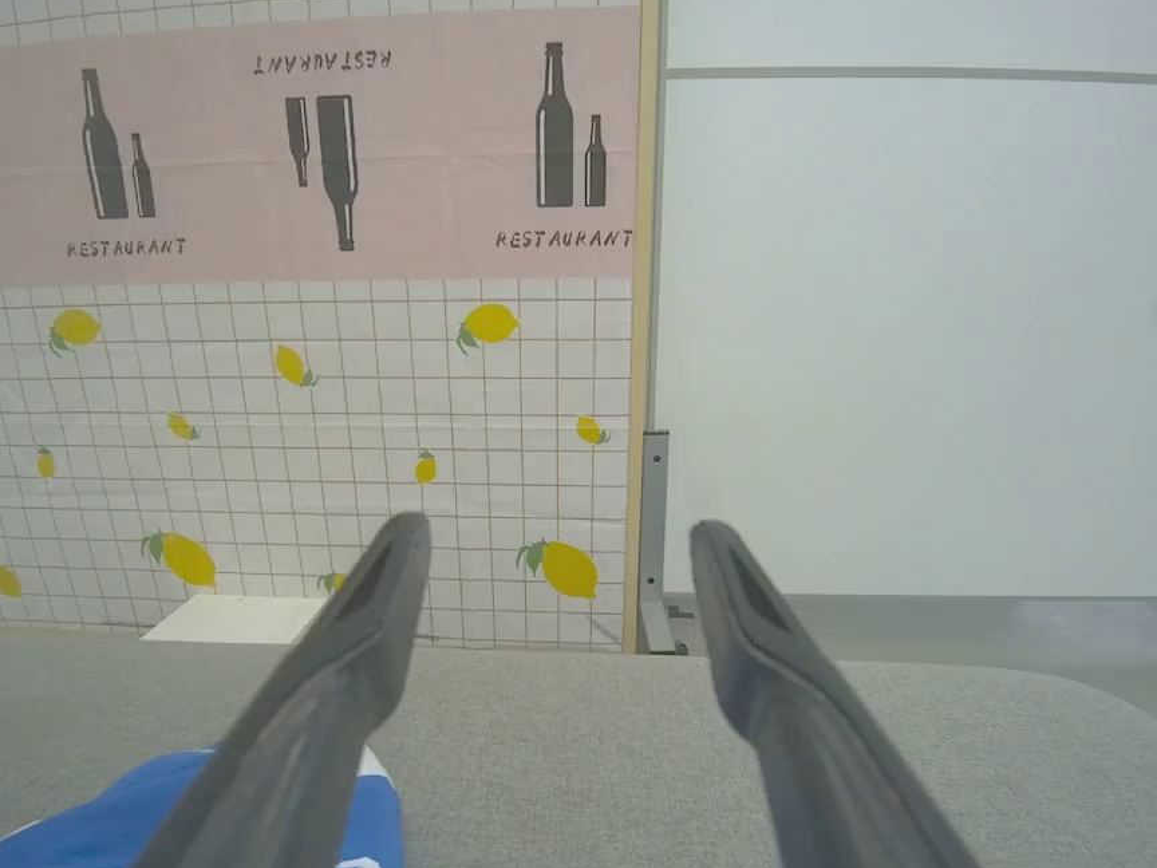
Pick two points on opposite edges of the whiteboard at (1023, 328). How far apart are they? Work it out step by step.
Actual size ≈ 76.8 cm
Edge pixels: (1019, 593), (1027, 82)
Apparent size = √((1027 - 1019)² + (593 - 82)²) = 511 px
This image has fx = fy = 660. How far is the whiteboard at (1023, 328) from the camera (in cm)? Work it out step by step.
Depth = focal length × actual size / apparent size = 660 × 76.8 / 511 = 99.2 cm
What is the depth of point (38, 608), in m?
1.081
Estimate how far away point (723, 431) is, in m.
1.048
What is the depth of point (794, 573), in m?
1.107
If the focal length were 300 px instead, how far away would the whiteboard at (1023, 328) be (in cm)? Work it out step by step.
Depth = focal length × actual size / apparent size = 300 × 76.8 / 511 = 45.1 cm
